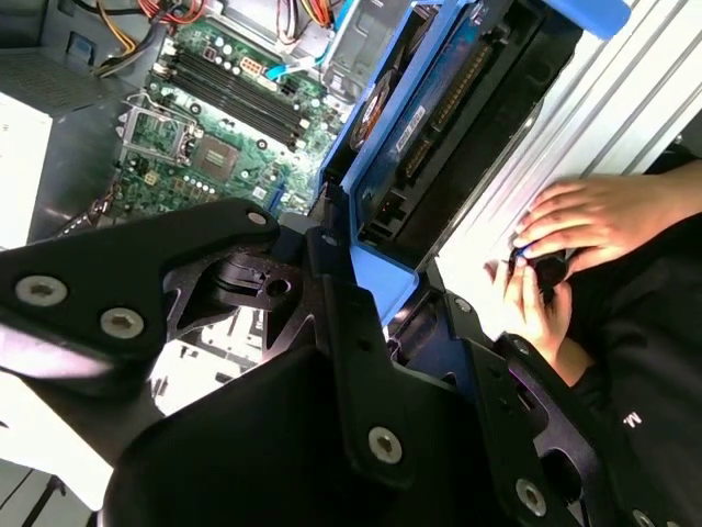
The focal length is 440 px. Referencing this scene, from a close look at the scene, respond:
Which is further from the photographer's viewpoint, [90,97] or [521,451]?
[90,97]

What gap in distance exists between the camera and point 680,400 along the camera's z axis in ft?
1.66

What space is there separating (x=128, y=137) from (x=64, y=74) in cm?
7.4

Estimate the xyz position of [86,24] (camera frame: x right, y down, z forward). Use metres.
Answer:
(-0.254, -0.229, 0.415)

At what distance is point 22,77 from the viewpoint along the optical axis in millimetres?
337

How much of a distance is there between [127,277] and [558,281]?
51.2 centimetres

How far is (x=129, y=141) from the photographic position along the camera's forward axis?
43.6 cm

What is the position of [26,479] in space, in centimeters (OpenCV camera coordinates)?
(-89.5, 60.5, 119.4)

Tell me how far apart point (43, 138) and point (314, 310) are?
1.080ft

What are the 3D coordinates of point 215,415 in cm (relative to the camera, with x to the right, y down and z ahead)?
(-2.0, 2.3, 6.4)

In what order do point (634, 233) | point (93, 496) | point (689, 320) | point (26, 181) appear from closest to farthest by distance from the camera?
point (93, 496), point (26, 181), point (634, 233), point (689, 320)

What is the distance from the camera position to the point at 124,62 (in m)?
0.41

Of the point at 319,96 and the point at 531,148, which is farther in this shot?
the point at 531,148

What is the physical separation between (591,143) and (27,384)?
54.2 cm

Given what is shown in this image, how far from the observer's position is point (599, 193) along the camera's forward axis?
46.6cm

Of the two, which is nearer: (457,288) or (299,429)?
(299,429)

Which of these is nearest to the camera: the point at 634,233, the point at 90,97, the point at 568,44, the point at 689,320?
the point at 568,44

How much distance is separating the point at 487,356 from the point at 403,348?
0.03m

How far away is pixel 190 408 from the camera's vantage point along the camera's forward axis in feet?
0.21

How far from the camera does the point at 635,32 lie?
0.42 metres

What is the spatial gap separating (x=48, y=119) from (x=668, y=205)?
58.3cm

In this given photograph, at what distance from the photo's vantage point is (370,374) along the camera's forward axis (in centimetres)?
7.6

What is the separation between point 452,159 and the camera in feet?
0.41
